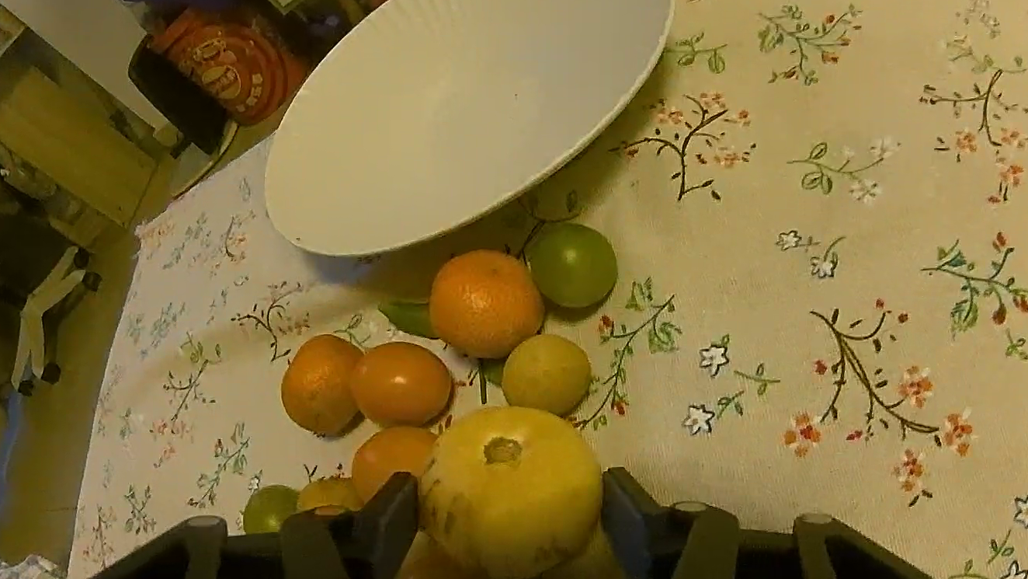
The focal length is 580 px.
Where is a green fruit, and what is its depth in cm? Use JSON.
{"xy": [571, 259], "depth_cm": 17.9}
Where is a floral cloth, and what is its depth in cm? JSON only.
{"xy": [864, 190], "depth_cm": 15.5}
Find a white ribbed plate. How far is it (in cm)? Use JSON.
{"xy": [484, 74], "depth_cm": 27.3}
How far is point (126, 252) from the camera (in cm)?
138.5
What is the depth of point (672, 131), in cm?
19.7
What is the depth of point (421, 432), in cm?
18.3
